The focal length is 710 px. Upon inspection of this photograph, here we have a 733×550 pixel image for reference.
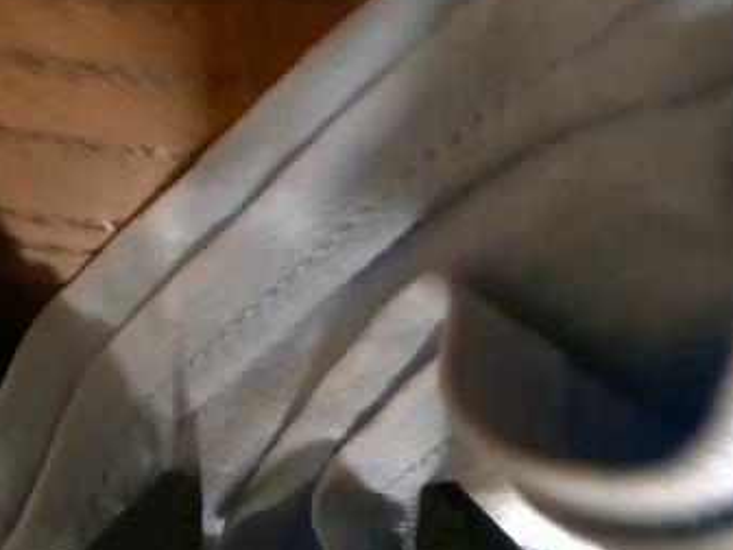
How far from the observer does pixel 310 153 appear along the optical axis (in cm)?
7.0

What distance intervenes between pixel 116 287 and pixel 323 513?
40 millimetres

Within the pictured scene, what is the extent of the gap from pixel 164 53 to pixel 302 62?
13mm

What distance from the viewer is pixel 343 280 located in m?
0.078

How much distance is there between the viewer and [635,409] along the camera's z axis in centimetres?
8.2

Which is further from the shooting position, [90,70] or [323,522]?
[323,522]

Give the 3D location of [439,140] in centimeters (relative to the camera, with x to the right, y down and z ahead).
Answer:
(0.7, -1.3, 7.0)

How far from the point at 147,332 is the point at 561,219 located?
0.048m

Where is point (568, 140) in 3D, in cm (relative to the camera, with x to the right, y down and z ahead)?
(1.9, -1.3, 7.0)

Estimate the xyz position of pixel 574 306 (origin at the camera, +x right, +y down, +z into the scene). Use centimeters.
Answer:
(2.2, 0.3, 7.9)

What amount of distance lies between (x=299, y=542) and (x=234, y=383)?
0.083 ft

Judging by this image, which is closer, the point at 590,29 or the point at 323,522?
the point at 590,29

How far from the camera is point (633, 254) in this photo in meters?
0.075

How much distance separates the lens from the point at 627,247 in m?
0.075

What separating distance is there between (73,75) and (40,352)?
1.36 inches

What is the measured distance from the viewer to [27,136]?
70 mm

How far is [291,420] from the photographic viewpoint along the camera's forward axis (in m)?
0.087

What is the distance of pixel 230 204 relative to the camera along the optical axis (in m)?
0.073

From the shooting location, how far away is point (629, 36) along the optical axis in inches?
2.51

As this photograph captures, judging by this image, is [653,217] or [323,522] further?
[323,522]
